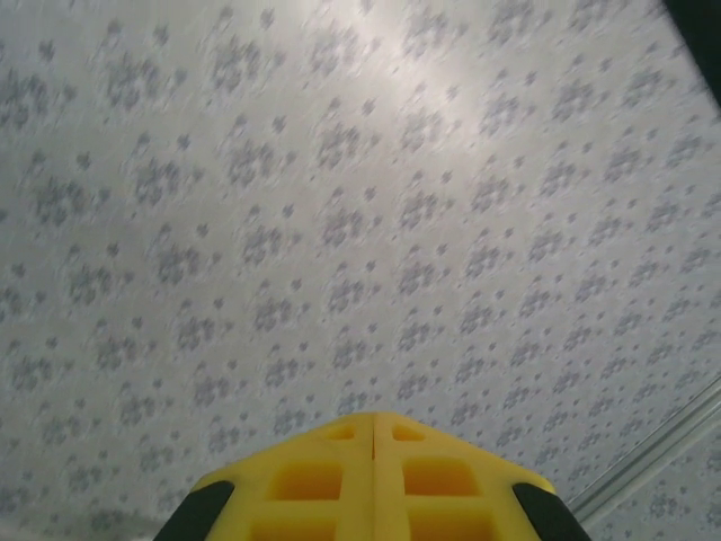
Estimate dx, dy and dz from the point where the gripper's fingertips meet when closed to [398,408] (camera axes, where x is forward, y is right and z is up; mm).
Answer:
(530, 44, -159)

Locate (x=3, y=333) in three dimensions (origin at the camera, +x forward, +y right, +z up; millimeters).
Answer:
(440, -364, -62)

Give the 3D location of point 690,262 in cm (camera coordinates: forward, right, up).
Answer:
(63.8, 47.3, 1.3)

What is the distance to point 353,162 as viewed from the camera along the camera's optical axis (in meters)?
0.448

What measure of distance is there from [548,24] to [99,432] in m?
0.668

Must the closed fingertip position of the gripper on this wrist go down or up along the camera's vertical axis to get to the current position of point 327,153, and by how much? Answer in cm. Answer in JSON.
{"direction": "up", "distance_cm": 15.1}

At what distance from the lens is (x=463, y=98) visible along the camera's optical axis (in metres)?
0.444

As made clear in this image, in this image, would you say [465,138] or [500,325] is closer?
[465,138]

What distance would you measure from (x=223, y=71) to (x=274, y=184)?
0.109 meters

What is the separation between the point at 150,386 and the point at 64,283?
0.499 feet

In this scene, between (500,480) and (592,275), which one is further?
(592,275)

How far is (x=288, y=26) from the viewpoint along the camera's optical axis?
37.7cm

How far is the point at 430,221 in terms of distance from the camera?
50.2 centimetres

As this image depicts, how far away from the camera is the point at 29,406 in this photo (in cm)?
48.5

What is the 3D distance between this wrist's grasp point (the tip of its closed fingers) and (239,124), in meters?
0.373

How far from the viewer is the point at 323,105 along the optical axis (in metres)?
0.415

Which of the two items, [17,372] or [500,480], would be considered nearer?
[500,480]

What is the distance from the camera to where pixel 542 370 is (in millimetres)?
670

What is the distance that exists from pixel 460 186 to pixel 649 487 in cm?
73.7

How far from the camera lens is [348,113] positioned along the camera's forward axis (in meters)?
0.424

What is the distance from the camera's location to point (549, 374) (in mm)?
678

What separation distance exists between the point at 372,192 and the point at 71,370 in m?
0.379

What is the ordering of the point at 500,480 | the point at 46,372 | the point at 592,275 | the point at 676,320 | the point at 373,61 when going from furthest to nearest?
the point at 676,320 > the point at 592,275 > the point at 46,372 > the point at 373,61 > the point at 500,480

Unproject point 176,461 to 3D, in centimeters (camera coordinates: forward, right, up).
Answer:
(57.5, -24.9, -24.9)

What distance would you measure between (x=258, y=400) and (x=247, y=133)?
0.330m

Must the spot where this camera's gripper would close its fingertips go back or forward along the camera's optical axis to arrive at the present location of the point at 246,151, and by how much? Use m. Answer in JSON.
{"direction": "forward", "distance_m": 0.324}

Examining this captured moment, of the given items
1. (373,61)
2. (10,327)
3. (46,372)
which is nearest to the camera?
(373,61)
